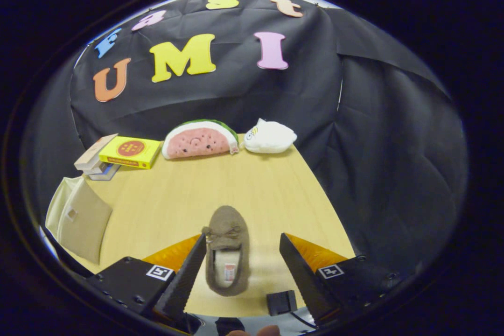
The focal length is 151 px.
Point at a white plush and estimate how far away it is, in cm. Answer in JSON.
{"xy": [269, 136], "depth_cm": 52.0}
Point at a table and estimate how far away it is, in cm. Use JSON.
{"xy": [243, 186], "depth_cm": 44.6}
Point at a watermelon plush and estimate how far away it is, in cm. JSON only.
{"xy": [200, 139], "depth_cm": 51.3}
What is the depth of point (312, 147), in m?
0.94
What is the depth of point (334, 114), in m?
0.78
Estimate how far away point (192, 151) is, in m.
0.53
